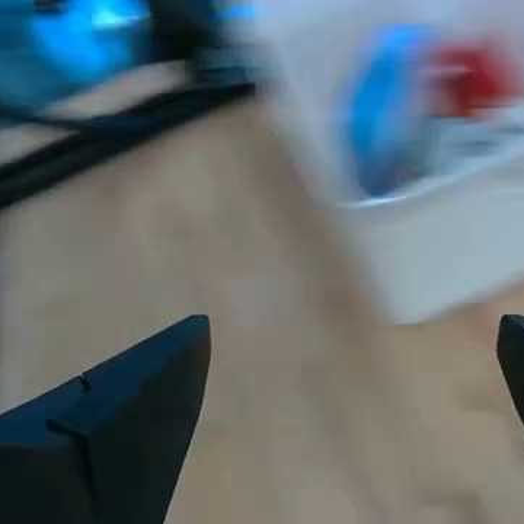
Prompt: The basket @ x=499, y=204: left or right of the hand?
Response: Right, no doubt.

